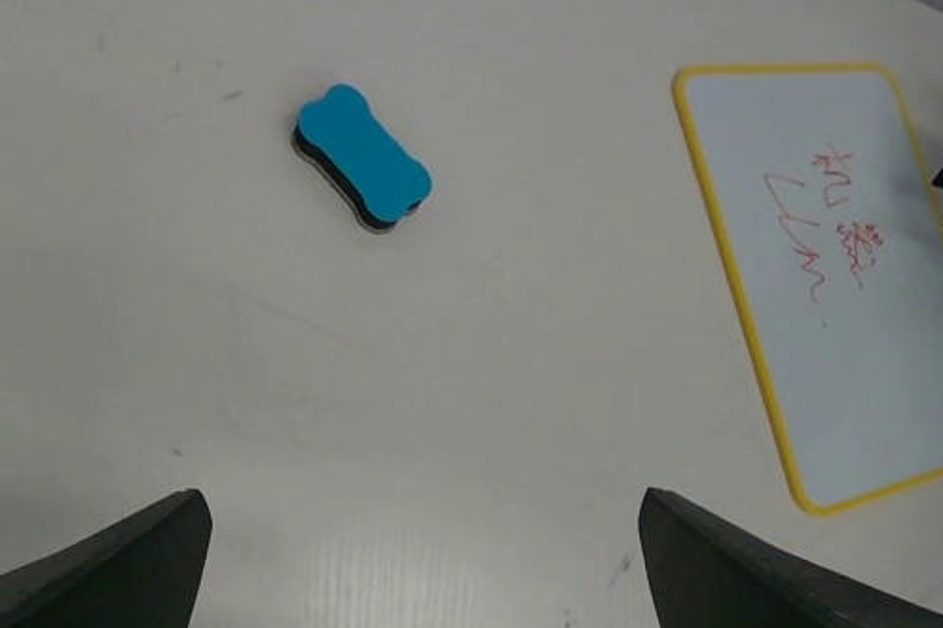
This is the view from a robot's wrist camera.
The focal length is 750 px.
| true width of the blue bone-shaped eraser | 3.8 centimeters |
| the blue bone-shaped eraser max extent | 7.3 centimeters |
